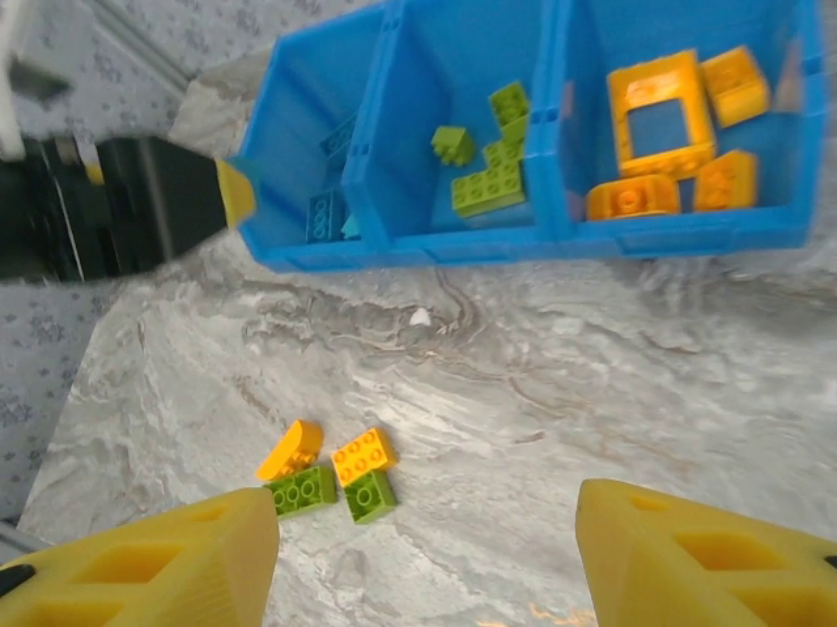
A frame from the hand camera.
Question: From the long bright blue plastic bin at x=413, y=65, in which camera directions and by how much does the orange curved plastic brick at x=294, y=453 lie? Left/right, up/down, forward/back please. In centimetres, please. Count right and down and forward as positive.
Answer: (-10.3, +35.3, -2.8)

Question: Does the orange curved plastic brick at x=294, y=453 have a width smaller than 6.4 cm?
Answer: Yes

